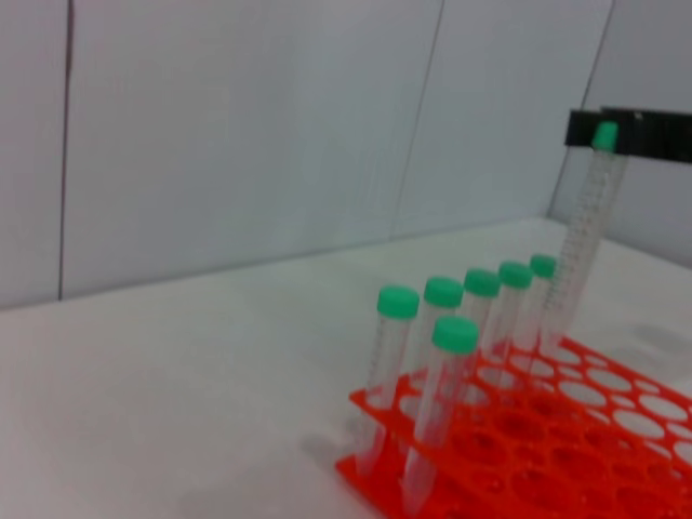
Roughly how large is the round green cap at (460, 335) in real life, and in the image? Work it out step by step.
Physical size ≈ 2.0 cm
Edges: (433, 330), (477, 339)
Size in pixels = √((477 - 433)² + (339 - 330)²) = 45 px
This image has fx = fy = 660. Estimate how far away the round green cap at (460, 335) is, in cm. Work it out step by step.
Distance from the camera = focal length · physical size / size in pixels = 660 · 2.0 / 45 = 29.3 cm
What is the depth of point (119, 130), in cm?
50.6
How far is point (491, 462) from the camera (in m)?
0.34
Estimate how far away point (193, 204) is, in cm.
57.8
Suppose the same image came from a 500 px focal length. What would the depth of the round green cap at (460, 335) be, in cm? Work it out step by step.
Distance from the camera = focal length · physical size / size in pixels = 500 · 2.0 / 45 = 22.2 cm
